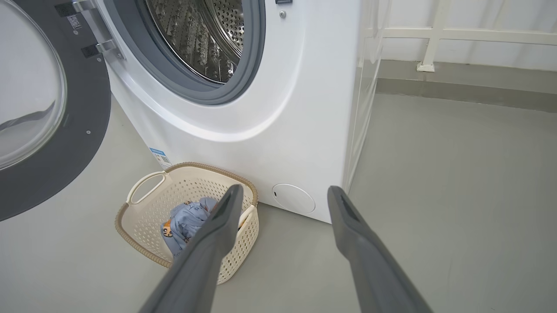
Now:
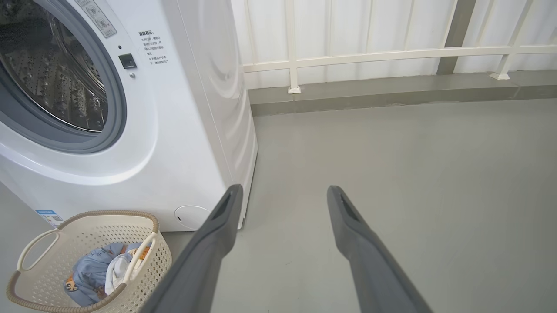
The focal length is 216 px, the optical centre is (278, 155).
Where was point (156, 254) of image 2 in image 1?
[249, 227]
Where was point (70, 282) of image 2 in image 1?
[167, 228]
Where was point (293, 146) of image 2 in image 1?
[414, 139]
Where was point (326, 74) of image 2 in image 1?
[472, 53]
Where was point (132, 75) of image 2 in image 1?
[282, 14]
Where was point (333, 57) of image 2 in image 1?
[495, 31]
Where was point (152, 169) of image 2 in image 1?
[269, 137]
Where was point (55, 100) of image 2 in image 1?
[181, 42]
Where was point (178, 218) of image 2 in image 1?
[274, 193]
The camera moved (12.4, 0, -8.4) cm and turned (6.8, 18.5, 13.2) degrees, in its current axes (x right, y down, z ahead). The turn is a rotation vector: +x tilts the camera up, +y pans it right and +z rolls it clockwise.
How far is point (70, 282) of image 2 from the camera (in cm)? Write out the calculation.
In image 1: (167, 228)
Lens distortion: too large to triangulate
Depth ~ 42.4 cm
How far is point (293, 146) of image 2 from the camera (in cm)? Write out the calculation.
In image 1: (414, 139)
Lens distortion: small
Without the rotation = (414, 139) rotated by (-6.8, -18.5, -13.2) degrees = (327, 146)
Shift in x = 327 - 293 = 34 px
Pixels from centre = 327 - 278 = 49 px
Depth = (focal length * move right - pixels from centre * move ahead) / shift = (216 * 12.4 - 49 * (-8.4)) / 34 = (2678.4 - (-411.6)) / 34 = 3090 / 34 = 90.9 cm
